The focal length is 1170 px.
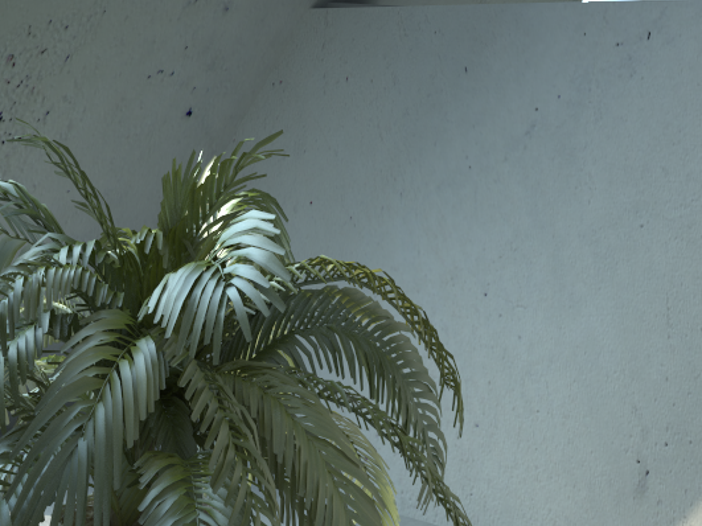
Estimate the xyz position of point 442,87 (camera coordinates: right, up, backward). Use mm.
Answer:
(214, 410, -2732)

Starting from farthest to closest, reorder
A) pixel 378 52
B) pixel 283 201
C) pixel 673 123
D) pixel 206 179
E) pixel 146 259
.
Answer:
1. pixel 283 201
2. pixel 378 52
3. pixel 673 123
4. pixel 146 259
5. pixel 206 179

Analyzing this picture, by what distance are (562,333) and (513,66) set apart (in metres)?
0.61

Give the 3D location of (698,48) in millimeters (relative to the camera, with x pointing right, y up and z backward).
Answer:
(706, 437, -2329)

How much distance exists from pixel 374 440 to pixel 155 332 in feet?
4.42

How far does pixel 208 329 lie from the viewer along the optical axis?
149 centimetres

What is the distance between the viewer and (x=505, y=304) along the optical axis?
2645mm

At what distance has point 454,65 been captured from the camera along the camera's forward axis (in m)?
2.71

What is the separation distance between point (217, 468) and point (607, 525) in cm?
130

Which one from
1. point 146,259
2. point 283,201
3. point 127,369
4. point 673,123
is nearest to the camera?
point 127,369

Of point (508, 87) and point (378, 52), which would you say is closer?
point (508, 87)

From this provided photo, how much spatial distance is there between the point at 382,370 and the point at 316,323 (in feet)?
0.44

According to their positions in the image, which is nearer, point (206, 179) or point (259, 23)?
point (206, 179)

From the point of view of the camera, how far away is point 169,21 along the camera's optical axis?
272 centimetres

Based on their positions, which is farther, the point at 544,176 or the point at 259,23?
the point at 259,23

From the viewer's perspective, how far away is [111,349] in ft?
5.22

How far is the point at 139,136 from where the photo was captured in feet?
9.65

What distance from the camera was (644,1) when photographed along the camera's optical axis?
7.88ft

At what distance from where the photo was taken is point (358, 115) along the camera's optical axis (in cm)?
289

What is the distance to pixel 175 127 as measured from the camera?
300 cm

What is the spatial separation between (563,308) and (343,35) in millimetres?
902

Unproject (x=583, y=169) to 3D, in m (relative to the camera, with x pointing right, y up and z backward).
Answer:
(0.50, 0.20, -2.51)

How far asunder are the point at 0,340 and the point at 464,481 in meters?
1.46
